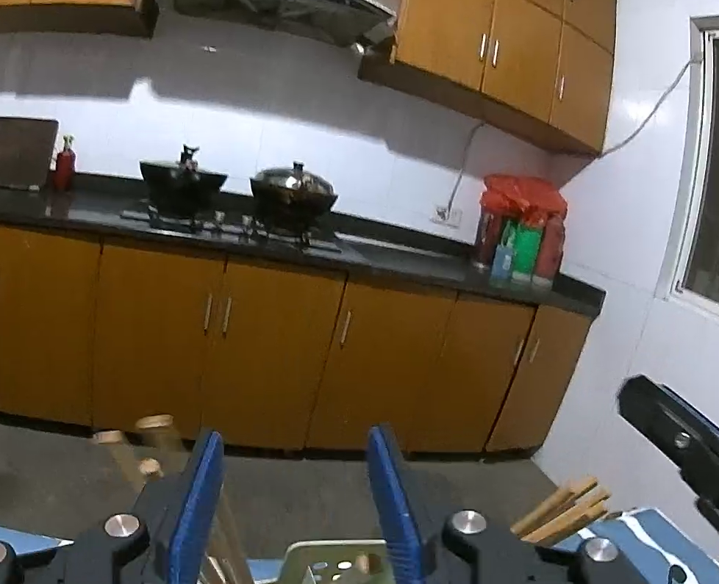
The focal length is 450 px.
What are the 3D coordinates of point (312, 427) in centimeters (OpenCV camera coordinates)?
(-16.4, 48.4, 157.3)

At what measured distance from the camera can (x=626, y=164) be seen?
1777mm

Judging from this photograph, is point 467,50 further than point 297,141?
No

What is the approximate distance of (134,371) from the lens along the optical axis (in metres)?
1.310

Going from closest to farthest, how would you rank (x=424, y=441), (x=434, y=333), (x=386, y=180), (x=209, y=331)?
(x=209, y=331) → (x=434, y=333) → (x=424, y=441) → (x=386, y=180)

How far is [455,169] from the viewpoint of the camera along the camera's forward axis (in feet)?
6.908

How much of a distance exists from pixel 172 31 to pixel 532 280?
194.8 centimetres

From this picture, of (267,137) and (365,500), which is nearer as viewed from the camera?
(365,500)

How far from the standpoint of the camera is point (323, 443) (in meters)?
1.609

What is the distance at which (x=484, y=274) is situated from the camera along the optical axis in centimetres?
192.4

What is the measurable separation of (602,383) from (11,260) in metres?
2.283

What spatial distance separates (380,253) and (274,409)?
0.718 metres

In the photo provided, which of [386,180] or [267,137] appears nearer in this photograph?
[267,137]

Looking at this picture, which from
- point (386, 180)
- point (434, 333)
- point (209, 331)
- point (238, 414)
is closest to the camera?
point (209, 331)

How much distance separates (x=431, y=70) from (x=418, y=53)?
0.274ft

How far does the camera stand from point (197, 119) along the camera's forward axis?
1.684 meters

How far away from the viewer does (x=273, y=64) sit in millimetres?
1722

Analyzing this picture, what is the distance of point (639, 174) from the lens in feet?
5.575

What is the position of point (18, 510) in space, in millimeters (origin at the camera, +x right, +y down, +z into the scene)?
(-944, 612, 894)

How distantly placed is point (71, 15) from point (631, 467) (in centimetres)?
276.8

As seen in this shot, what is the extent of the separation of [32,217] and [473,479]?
1.899m

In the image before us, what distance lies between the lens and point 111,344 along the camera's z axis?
1.261m

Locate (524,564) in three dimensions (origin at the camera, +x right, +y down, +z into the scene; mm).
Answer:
(30, 46, 64)
